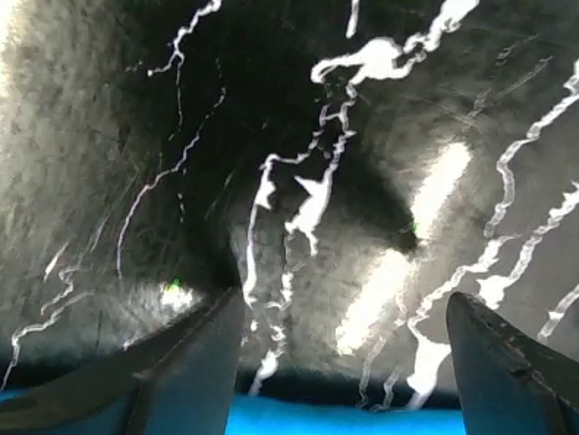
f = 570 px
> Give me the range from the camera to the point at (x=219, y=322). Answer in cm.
13 cm
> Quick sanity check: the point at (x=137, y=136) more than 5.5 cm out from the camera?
yes
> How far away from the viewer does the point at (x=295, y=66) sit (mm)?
127 mm
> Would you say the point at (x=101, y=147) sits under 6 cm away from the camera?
no
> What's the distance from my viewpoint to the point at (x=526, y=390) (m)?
0.08 m
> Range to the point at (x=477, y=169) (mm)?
147 mm
